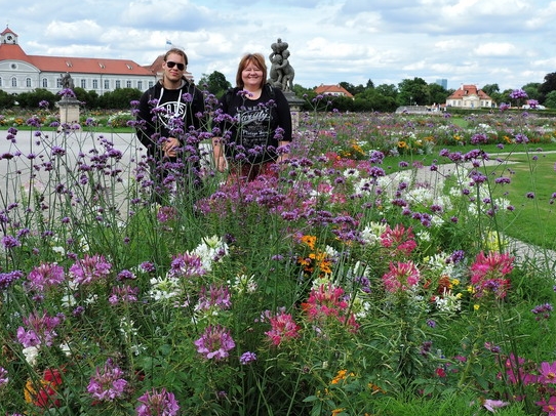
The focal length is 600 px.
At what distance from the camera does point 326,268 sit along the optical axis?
11.1 ft

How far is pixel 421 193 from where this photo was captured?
19.3ft

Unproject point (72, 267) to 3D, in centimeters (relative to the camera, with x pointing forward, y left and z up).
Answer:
(235, 81, -24)

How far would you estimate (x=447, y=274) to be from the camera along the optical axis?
132 inches

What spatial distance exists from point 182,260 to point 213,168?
8.90 ft

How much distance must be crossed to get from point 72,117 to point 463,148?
15.6 meters

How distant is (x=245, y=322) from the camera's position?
8.47 ft

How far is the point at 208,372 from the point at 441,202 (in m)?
4.55

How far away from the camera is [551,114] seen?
2330 inches

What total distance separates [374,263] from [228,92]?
2.70m

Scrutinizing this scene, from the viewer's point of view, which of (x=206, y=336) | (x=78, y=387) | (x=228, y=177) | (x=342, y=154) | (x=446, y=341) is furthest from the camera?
(x=342, y=154)

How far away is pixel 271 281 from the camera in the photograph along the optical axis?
9.75 ft

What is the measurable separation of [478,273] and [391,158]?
11605mm

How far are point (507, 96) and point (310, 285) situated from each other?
1.83 m

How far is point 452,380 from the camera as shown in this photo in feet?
7.31

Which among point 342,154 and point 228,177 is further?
point 342,154

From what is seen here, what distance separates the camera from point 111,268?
8.29 feet

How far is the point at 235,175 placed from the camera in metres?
4.06

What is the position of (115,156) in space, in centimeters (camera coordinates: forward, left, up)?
(343, 94, 30)

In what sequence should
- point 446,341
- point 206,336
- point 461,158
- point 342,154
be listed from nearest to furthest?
1. point 206,336
2. point 461,158
3. point 446,341
4. point 342,154

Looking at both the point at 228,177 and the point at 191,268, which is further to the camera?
the point at 228,177

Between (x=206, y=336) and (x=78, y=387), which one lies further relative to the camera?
(x=78, y=387)

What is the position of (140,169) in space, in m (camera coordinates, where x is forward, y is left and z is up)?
(4.35, 1.01, 0.28)
